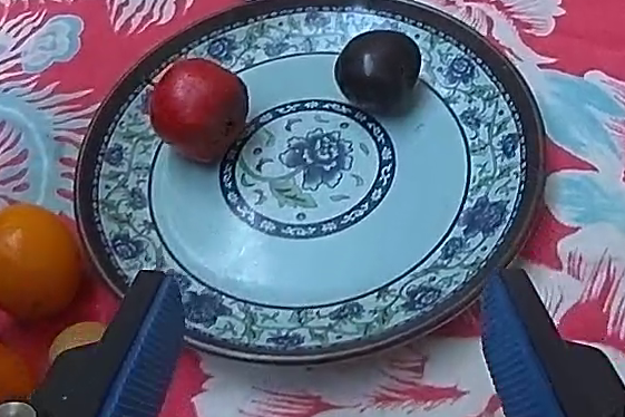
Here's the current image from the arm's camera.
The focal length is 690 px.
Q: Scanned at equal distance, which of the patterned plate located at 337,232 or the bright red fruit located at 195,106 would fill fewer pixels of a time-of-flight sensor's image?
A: the bright red fruit
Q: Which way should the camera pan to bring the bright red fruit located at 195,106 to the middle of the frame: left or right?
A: left
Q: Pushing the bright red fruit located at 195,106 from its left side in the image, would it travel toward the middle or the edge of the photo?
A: the middle
